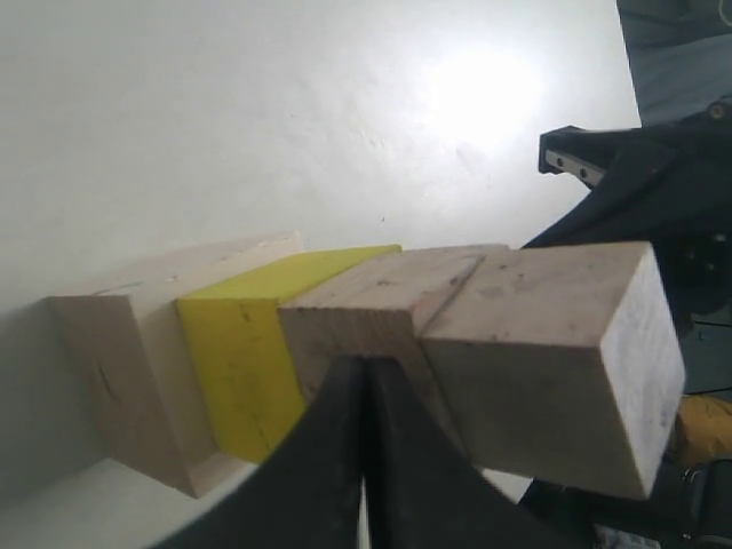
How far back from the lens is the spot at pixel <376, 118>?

41.0 centimeters

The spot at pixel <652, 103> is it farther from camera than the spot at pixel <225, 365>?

yes

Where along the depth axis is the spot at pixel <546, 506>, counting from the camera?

51.8 centimeters

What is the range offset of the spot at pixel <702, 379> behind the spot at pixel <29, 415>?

230.3 centimeters

